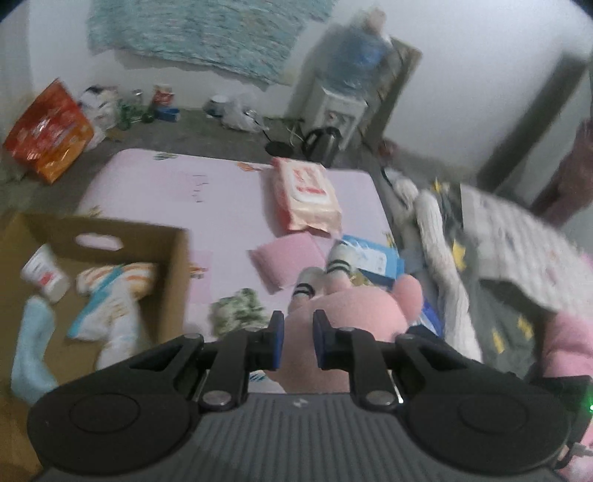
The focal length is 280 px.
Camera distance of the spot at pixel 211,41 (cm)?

112.9

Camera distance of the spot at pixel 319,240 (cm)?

51.7

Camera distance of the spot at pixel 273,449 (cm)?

4.5

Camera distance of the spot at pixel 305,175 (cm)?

53.7

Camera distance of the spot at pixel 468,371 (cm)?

6.5

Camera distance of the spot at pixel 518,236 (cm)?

60.3

